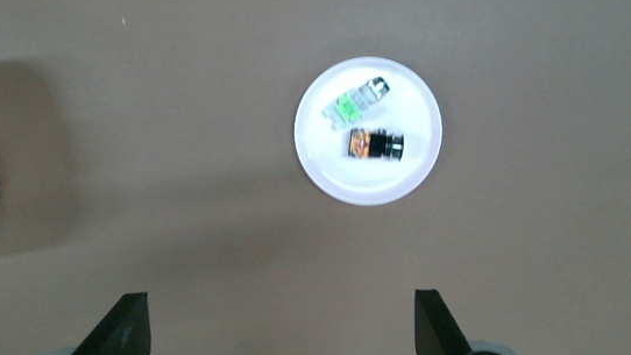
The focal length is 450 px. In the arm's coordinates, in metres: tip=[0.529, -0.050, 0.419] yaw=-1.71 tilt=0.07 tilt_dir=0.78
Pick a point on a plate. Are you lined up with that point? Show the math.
Plate: at (408, 111)
Where the gripper would land: (319, 158)
Error right in the image: about 0.114 m
Error up in the image: about 0.059 m
Image right, in the arm's axes = (cos(yaw), sin(yaw)) = (cos(-1.71), sin(-1.71)) = (-0.139, -0.990)
Image up, in the arm's axes = (-sin(yaw), cos(yaw)) = (0.990, -0.139)
Move = error right * image right + error up * image up = 0.114 * (-0.139, -0.990) + 0.059 * (0.990, -0.139) = (0.043, -0.121) m
Target = tip + move = (0.529, -0.050) + (0.043, -0.121) = (0.572, -0.171) m
Distance to move = sqrt(0.043^2 + (-0.121)^2) = 0.128 m
Lined up (within 0.02 m)? 0.128 >= 0.02, so no
